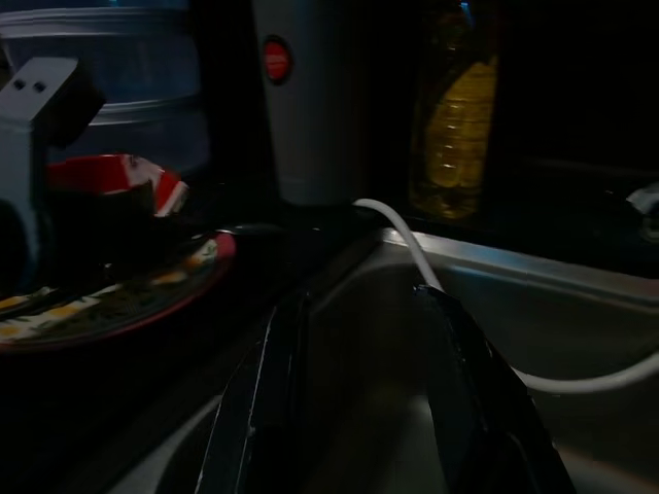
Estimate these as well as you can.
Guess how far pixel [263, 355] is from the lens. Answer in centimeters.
Close to 8.2 cm.
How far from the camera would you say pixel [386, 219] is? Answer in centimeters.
That's 45.8 cm.
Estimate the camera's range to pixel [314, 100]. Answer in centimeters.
I'd say 41.1 cm.
